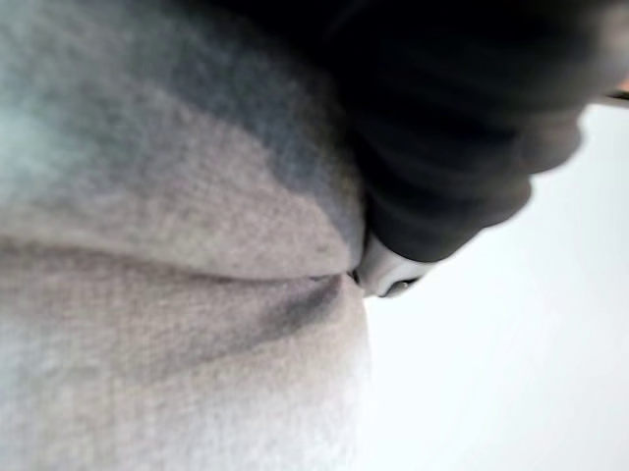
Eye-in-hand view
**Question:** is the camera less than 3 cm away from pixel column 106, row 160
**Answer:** No

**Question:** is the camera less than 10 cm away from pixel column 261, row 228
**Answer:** Yes

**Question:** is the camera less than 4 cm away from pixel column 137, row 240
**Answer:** No

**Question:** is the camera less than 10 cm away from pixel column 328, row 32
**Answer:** Yes

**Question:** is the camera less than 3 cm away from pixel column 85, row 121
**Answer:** No

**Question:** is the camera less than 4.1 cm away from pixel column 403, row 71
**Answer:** No

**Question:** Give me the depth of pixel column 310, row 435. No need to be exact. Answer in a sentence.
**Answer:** I'd estimate 8 cm.

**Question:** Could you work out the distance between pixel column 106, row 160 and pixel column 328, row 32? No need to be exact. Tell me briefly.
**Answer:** Approximately 6 cm.

